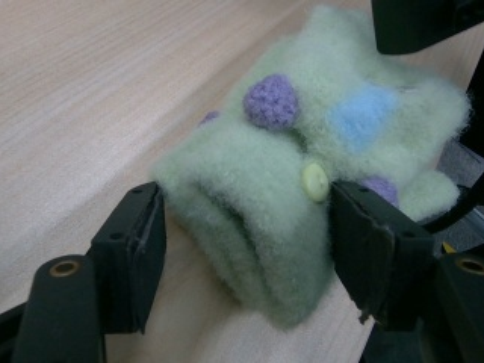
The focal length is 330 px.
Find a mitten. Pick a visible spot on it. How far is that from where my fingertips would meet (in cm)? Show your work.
Where the fingertips would meet: pixel (250, 203), depth ≈ 11.4 cm
Mitten: pixel (295, 174), depth ≈ 9.4 cm
Forward = object depth - fingertip depth = 9.4 - 11.4 = -2.0 cm
Right of the fingertips ≈ 1.1 cm
Down from the fingertips ≈ -0.9 cm
Total distance = √(forward² + right² + down²) = √((-2.0)² + 1.1² + (-0.9)²) = 2.5 cm
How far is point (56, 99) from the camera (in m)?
0.118
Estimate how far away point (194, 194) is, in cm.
8.8
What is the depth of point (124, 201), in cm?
8.3
